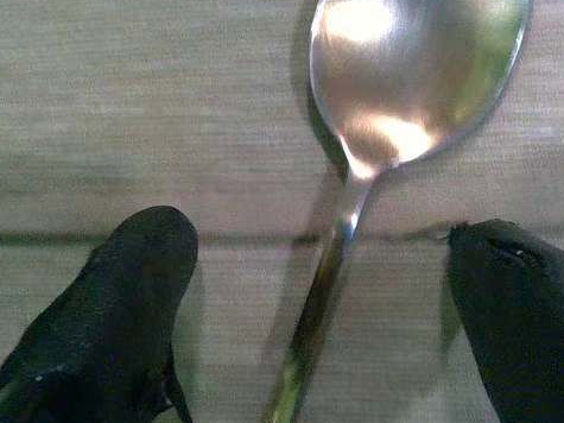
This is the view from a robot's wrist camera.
1. Estimate the distance from the camera to the spoon at x=394, y=84.
10.0 centimeters
2. what depth is the spot at pixel x=501, y=372 at
8.1 centimeters
3. The spoon at x=394, y=84 from the spot at pixel x=549, y=5, distance?
3.7 centimeters
4. Report the point-to-point distance between the spot at pixel x=248, y=207 and the spot at pixel x=157, y=24.
4.8 centimeters
5. At what distance from the camera does the spot at pixel x=545, y=264 appear?
7.5 centimeters
6. Find the depth of the spot at pixel x=549, y=5.
10.0 centimeters
7. depth of the spot at pixel x=248, y=207
11.0 centimeters
